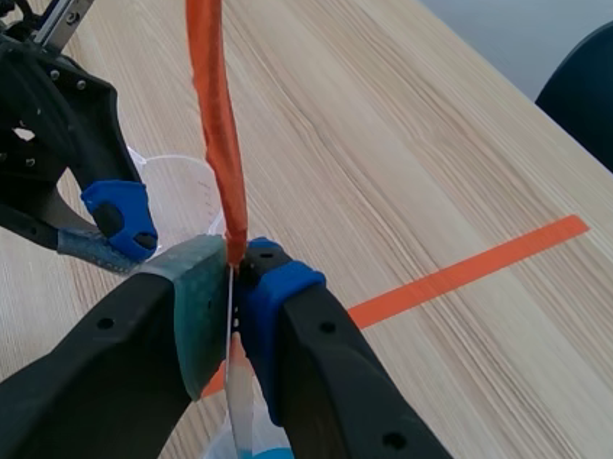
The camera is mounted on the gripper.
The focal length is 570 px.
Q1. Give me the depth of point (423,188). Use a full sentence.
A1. Measured from the camera, point (423,188) is 51 cm away.

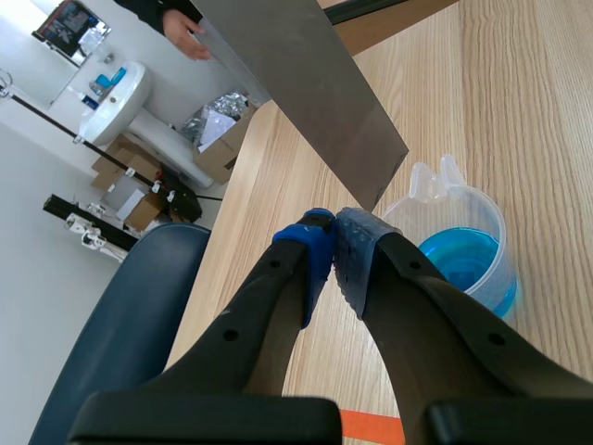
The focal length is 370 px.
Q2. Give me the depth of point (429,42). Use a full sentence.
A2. Measured from the camera, point (429,42) is 49 cm away.

